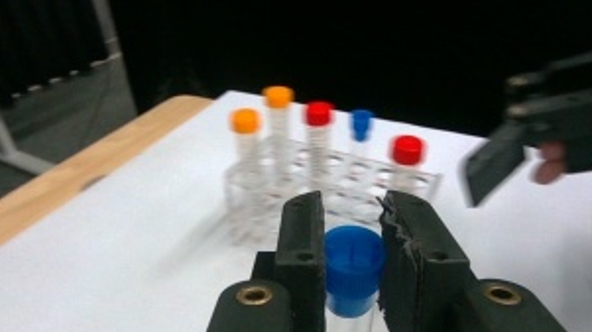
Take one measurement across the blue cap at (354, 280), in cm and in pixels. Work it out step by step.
True span ~ 2.1 cm
Endpoints: (354, 226), (354, 317)
Span in the image = 317 - 226 = 91 px
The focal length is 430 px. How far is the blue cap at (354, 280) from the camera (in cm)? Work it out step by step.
Distance from the camera = focal length * true span / span in the image = 430 * 2.1 / 91 = 9.9 cm
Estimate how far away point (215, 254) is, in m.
0.368
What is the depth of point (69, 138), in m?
1.789
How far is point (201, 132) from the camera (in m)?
0.541
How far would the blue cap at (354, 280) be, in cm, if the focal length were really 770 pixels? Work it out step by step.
Distance from the camera = focal length * true span / span in the image = 770 * 2.1 / 91 = 17.8 cm
